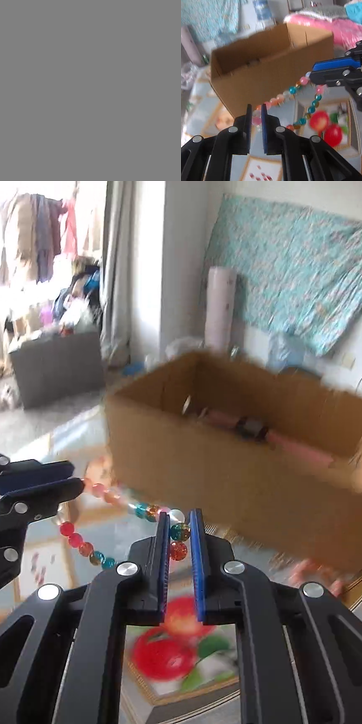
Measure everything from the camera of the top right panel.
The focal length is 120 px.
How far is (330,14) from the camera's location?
612 millimetres

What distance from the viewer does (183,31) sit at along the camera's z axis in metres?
1.27

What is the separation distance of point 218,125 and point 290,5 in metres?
2.40

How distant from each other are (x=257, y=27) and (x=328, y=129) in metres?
2.12

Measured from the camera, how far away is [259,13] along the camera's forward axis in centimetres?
162.2

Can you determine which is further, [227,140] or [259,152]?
[259,152]

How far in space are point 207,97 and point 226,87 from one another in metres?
0.19

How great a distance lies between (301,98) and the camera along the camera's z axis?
276 mm

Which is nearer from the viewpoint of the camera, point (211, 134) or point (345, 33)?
point (211, 134)

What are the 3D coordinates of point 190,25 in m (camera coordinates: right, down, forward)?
(-1.380, -1.127, 1.412)

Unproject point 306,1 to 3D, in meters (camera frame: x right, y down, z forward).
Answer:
(0.816, -1.808, 1.822)

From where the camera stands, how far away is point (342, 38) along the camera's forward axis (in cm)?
44.6

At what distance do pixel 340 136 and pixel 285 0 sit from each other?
235.7cm

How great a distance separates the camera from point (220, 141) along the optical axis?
0.237 ft

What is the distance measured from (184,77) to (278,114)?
164.5cm

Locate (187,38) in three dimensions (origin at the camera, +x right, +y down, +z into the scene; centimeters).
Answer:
(-133.4, -82.6, 136.1)

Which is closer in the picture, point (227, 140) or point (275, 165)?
point (227, 140)

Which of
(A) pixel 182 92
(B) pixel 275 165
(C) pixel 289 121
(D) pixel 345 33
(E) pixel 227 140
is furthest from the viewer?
(A) pixel 182 92

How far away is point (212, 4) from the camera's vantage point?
1345mm

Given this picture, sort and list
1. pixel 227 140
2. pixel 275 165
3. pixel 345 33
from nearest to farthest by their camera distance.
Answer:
pixel 227 140
pixel 275 165
pixel 345 33

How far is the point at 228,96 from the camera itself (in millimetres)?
226

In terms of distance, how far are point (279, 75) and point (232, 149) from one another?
0.20m

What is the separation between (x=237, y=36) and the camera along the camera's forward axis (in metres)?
1.88
